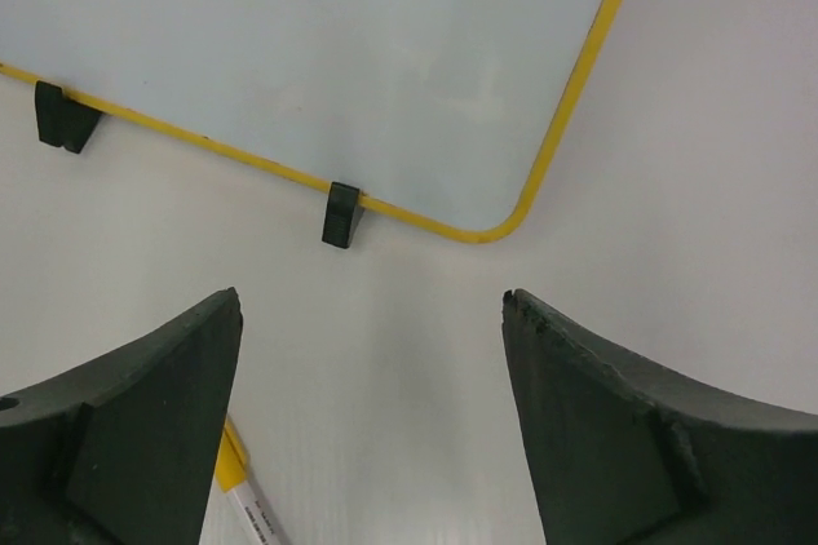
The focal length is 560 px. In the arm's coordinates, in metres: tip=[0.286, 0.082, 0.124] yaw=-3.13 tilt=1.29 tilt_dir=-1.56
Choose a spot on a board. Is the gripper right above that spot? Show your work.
Board: pixel (365, 57)
Going straight down, the gripper lands at: (369, 373)
Error right in the image ≈ -0.003 m
Error up in the image ≈ 0.110 m
Image right, in the arm's axes = (cos(yaw), sin(yaw)) = (cos(-3.13), sin(-3.13)) = (-1.000, -0.012)
Image up, in the arm's axes = (-sin(yaw), cos(yaw)) = (0.012, -1.000)
Move = error right * image right + error up * image up = -0.003 * (-1.000, -0.012) + 0.110 * (0.012, -1.000) = (0.004, -0.110) m
New position = tip + move = (0.286, 0.082) + (0.004, -0.110) = (0.290, -0.028) m
Length of the move = sqrt(0.004^2 + (-0.110)^2) = 0.110 m
Lined up (within 0.02 m)? 0.110 >= 0.02, so no
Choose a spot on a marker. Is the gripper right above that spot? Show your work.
Marker: pixel (251, 506)
Going straight down, the gripper lands at: (369, 373)
Error right in the image ≈ -0.050 m
Error up in the image ≈ -0.056 m
Image right, in the arm's axes = (cos(yaw), sin(yaw)) = (cos(-3.13), sin(-3.13)) = (-1.000, -0.012)
Image up, in the arm's axes = (-sin(yaw), cos(yaw)) = (0.012, -1.000)
Move = error right * image right + error up * image up = -0.050 * (-1.000, -0.012) + (-0.056) * (0.012, -1.000) = (0.049, 0.057) m
New position = tip + move = (0.286, 0.082) + (0.049, 0.057) = (0.335, 0.139) m
Length of the move = sqrt(0.049^2 + 0.057^2) = 0.075 m
Lined up (within 0.02 m)? 0.075 >= 0.02, so no
